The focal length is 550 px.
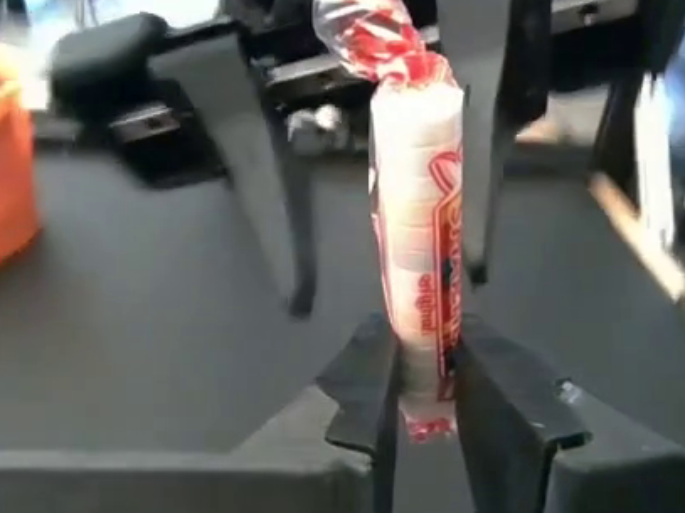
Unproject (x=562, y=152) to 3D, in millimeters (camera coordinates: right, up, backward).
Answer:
(236, 112, -569)

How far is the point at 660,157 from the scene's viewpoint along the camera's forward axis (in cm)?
49.1

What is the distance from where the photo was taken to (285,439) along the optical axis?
6.1 cm

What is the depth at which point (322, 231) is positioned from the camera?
0.440m

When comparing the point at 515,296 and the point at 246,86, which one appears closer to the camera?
the point at 246,86

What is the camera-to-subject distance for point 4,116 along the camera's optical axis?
347 millimetres

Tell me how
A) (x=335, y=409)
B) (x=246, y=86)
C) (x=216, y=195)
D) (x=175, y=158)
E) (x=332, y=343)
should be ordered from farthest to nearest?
1. (x=216, y=195)
2. (x=332, y=343)
3. (x=175, y=158)
4. (x=246, y=86)
5. (x=335, y=409)

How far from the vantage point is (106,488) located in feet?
0.115

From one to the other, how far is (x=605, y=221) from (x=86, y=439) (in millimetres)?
434

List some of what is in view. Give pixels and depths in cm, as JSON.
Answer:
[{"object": "slim candy roll", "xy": [416, 234], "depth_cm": 8.3}]

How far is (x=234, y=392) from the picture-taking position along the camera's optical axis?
302 mm

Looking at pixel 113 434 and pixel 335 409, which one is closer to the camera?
pixel 335 409

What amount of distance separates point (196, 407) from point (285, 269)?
0.187 m

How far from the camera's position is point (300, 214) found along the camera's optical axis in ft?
0.500

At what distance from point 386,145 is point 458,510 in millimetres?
223

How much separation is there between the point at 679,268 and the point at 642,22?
33.2 centimetres

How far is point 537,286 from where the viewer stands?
394mm

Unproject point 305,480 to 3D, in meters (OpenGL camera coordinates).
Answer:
(-0.002, -0.014, -0.035)
